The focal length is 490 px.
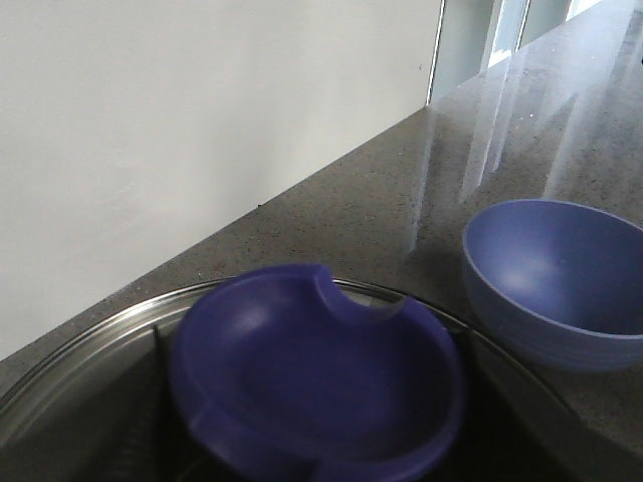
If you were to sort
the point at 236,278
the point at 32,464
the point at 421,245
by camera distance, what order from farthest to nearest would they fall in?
the point at 421,245
the point at 236,278
the point at 32,464

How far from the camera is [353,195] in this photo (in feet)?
1.735

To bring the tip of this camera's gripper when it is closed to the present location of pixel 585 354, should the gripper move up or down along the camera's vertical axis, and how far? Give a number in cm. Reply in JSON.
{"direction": "down", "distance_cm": 5.2}

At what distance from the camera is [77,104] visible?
0.315 metres

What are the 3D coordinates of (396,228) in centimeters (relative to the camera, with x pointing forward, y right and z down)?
(48.4, 7.3, 0.7)

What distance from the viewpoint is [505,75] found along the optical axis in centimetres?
85.7

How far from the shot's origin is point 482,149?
63.2 centimetres

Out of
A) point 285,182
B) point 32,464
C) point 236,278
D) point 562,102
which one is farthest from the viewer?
point 562,102

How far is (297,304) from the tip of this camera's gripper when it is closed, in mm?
15

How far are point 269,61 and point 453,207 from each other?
0.238 meters

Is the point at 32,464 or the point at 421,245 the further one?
the point at 421,245

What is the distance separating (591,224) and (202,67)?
328 mm

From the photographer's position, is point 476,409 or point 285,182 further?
point 285,182

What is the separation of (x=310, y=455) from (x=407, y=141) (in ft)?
1.903

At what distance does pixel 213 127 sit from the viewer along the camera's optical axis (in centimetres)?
41.2

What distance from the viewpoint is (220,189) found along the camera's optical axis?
0.449 m

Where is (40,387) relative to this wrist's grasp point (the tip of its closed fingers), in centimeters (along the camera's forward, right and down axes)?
(3.4, -8.4, 1.7)

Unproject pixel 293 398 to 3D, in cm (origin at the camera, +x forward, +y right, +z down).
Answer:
(10.2, -0.6, 3.6)

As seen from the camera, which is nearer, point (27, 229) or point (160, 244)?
point (27, 229)

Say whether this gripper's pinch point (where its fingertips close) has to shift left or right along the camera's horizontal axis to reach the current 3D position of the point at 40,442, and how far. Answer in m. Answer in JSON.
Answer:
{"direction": "left", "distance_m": 0.037}

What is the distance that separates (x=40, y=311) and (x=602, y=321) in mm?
408

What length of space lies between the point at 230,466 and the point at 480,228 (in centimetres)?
35.1

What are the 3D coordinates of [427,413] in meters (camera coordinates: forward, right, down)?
(0.097, 0.021, 0.038)

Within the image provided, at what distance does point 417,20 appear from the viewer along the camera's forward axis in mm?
614

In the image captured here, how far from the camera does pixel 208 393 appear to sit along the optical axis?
3.73 inches

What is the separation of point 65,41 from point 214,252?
0.206 m

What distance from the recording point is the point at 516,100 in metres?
0.765
